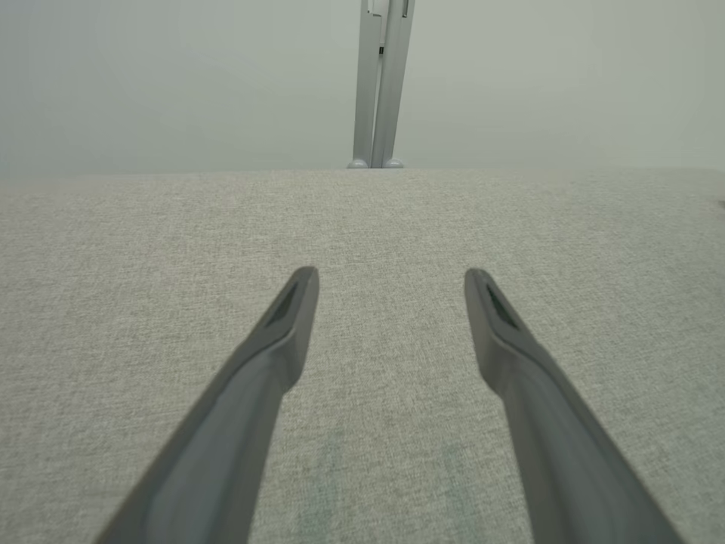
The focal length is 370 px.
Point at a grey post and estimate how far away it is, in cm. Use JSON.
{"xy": [379, 76], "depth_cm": 59.2}
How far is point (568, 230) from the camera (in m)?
0.296
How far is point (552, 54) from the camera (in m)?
0.628
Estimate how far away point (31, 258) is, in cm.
21.2
